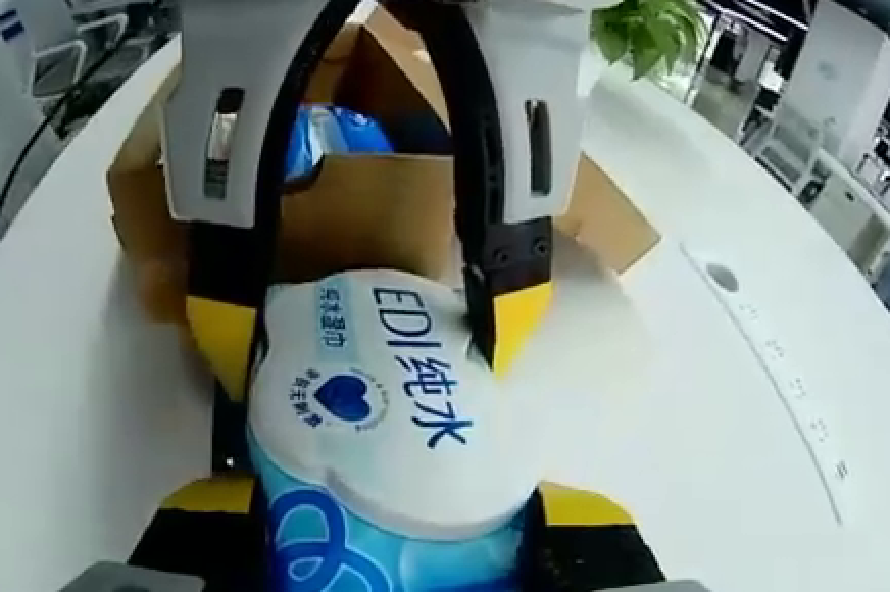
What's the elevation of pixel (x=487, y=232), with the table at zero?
10.6 centimetres
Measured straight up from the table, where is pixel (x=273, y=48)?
14.7 centimetres
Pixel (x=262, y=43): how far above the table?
14.8 centimetres
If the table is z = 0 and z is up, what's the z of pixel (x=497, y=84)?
14.4 centimetres
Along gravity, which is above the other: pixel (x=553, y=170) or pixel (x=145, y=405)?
pixel (x=553, y=170)
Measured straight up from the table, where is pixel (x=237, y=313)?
8.2 centimetres
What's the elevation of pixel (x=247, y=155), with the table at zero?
12.2 centimetres
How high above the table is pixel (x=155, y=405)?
0.0 centimetres
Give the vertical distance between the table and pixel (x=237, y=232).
10.3 centimetres
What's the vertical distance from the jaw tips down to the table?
4.6 centimetres
